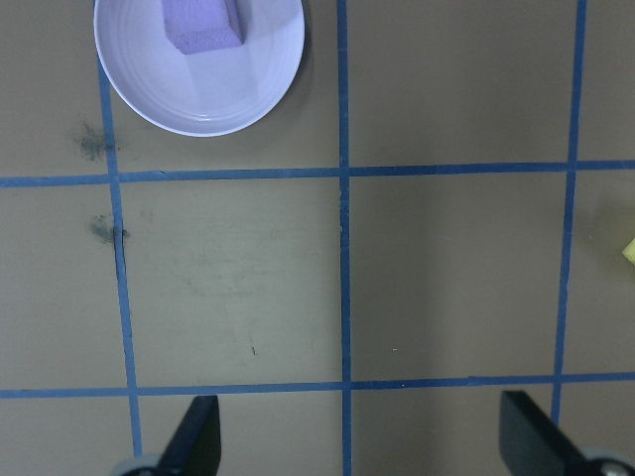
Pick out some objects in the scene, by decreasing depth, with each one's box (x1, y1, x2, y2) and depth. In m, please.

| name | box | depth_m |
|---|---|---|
| white plate | [94, 0, 305, 137] | 0.463 |
| purple foam block | [162, 0, 242, 55] | 0.396 |

